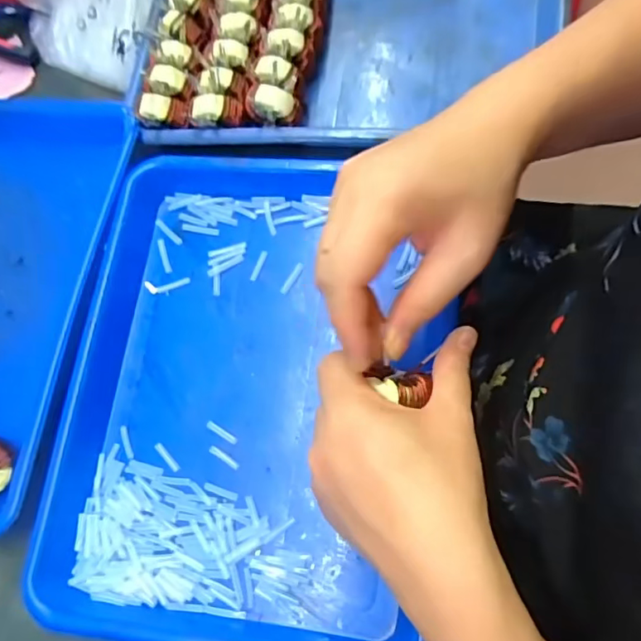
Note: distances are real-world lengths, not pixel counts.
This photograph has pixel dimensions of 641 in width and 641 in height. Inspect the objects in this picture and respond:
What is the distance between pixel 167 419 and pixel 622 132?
1.092ft

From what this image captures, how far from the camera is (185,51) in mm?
435

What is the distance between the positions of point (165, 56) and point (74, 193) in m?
0.126

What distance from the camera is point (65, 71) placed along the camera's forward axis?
19.59 inches

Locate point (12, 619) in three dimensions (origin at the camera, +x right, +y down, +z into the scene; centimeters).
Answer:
(-21.3, 20.6, 32.9)

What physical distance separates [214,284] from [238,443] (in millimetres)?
121

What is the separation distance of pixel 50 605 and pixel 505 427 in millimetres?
317

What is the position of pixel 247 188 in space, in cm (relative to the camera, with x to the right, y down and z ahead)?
(-5.5, -9.4, 41.2)

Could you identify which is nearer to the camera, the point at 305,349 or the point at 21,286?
the point at 305,349

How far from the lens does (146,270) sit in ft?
1.328

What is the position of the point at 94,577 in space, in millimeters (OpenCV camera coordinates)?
(-144, 164, 308)

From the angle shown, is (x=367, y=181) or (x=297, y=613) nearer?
(x=367, y=181)

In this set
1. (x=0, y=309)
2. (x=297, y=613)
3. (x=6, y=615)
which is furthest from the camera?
(x=0, y=309)

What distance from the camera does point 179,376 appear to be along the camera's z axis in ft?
1.203

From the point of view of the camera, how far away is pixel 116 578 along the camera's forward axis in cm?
30.6

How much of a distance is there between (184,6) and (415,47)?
0.613 feet

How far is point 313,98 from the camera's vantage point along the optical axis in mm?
453

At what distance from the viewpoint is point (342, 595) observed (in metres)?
0.293

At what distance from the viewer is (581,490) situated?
0.858ft

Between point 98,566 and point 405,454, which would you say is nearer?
point 405,454

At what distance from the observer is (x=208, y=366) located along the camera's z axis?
0.367 metres

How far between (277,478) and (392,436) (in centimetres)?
13.1

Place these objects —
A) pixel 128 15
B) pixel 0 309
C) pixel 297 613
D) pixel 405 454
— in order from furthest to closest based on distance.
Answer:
pixel 128 15
pixel 0 309
pixel 297 613
pixel 405 454
